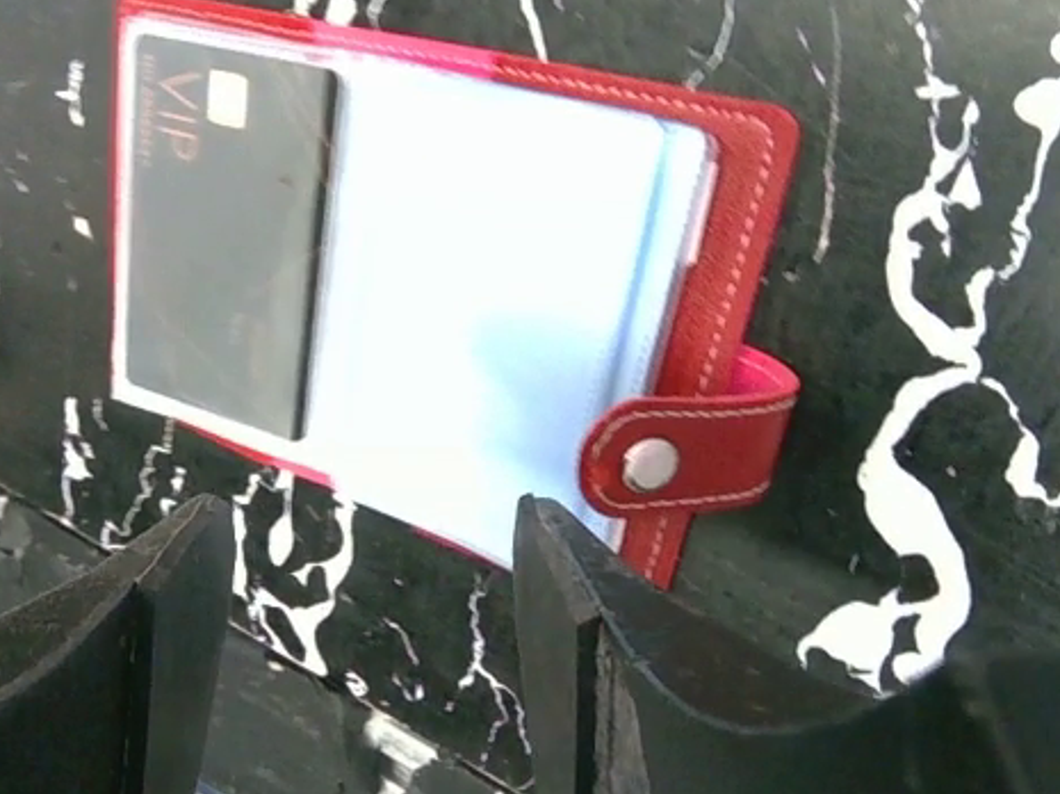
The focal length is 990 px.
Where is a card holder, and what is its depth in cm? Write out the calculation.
Position in the image: (441, 256)
Edge pixels: (401, 516), (484, 51)
Apparent size = √((484 - 401)² + (516 - 51)²) = 472 px
Real size ≈ 9.9 cm
Depth = focal length × real size / apparent size = 990 × 9.9 / 472 = 20.8 cm
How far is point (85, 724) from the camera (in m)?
0.082
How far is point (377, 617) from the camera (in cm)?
24.8
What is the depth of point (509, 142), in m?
0.182
